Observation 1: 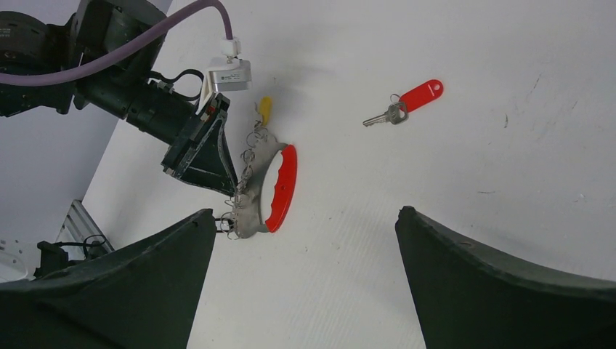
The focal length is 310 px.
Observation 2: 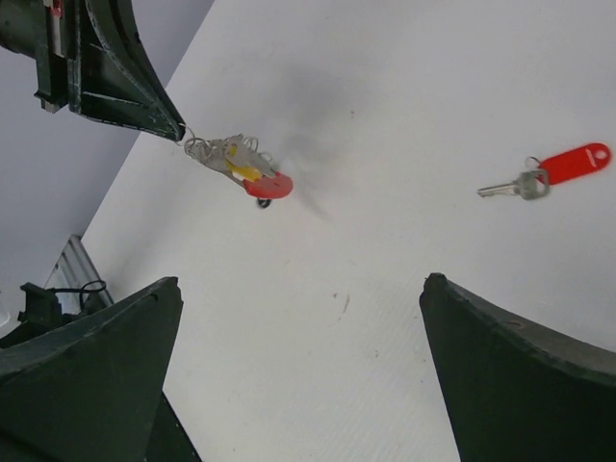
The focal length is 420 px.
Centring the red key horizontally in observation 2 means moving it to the left.
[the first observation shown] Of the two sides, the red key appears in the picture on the right.
